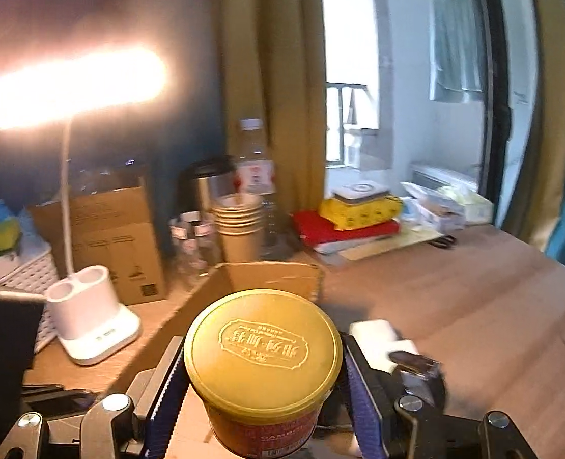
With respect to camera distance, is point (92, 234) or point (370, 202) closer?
point (92, 234)

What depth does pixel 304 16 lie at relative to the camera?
1.441 ft

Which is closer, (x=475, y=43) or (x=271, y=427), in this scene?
(x=271, y=427)

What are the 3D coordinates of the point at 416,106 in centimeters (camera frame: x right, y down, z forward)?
(107.5, -100.0, 222.2)

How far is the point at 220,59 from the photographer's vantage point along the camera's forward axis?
0.443 m

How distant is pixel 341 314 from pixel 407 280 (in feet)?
0.425

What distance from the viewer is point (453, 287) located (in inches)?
16.07

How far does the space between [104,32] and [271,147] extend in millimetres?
343

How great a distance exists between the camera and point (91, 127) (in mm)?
387

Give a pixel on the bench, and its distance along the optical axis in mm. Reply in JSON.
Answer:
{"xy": [497, 303], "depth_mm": 362}

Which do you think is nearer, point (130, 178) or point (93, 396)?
point (93, 396)

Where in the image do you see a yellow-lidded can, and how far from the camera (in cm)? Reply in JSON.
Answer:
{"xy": [263, 374], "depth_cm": 9.4}

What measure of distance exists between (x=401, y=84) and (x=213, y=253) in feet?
7.560

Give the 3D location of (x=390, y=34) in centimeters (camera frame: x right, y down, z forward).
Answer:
(83.3, -149.2, 195.4)

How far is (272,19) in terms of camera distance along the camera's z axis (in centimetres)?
44.0

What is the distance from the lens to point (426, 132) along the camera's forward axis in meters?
2.333

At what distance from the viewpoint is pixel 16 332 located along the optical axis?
0.347ft

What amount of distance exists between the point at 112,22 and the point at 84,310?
413 millimetres

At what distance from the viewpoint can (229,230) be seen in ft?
1.396
